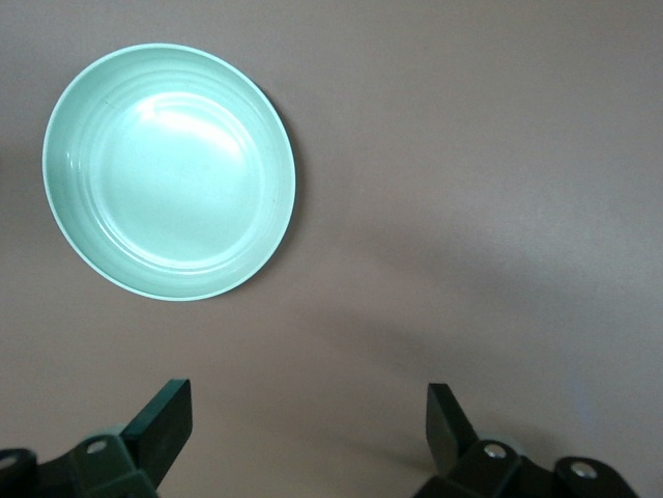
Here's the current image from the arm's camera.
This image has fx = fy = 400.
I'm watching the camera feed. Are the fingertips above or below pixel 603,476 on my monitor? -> above
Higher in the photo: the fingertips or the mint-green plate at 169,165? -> the mint-green plate at 169,165
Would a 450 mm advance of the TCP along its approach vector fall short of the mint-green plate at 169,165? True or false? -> false
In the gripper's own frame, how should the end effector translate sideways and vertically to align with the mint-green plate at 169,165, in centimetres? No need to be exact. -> left: 13, up: 12
